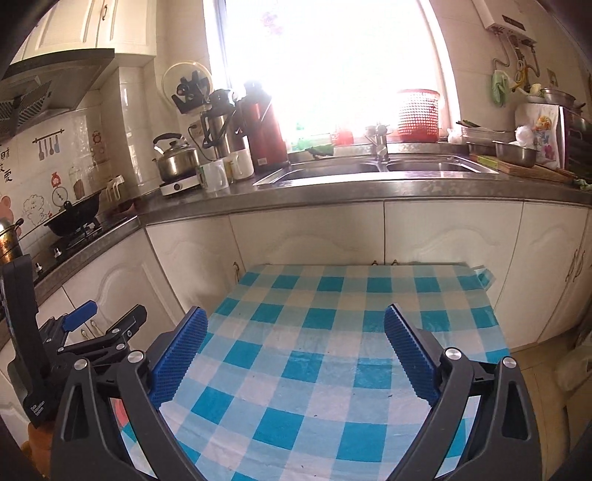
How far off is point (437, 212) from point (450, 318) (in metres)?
0.24

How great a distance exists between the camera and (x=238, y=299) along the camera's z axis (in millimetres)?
512

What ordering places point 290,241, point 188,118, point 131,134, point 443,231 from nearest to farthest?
point 443,231 < point 290,241 < point 131,134 < point 188,118

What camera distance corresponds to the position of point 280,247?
0.61 metres

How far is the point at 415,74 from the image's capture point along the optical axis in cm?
75.6

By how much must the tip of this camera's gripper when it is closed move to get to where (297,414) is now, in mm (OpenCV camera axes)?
(0, 193, 117)

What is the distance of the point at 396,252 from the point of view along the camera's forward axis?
0.53m

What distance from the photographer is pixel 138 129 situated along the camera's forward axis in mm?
872

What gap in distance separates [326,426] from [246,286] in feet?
1.30

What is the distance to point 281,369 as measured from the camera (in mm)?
325

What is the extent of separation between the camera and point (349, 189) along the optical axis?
0.47m

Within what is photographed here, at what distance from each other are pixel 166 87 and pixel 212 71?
0.26m

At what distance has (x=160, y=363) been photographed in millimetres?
68

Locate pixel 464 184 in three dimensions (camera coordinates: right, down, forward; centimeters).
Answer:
(36.3, -13.2, 38.3)

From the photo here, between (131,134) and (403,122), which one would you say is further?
(131,134)

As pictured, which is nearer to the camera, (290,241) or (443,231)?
(443,231)

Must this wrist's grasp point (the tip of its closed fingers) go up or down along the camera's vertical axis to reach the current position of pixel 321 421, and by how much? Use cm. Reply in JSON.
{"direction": "down", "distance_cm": 19.4}

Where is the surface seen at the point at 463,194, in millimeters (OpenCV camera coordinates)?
(365, -112, 394)

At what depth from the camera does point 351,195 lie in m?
0.47

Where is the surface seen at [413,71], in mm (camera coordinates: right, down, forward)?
(561, -836, 749)

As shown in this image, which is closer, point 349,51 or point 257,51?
point 349,51

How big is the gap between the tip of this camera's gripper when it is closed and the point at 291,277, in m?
0.44

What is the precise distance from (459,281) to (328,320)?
1.034 ft

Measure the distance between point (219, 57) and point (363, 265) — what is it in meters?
1.28

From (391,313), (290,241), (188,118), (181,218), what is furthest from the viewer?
(188,118)

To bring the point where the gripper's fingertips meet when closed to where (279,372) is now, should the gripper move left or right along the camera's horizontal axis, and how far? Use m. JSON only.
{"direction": "left", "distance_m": 0.028}

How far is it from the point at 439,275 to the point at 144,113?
4.823 ft
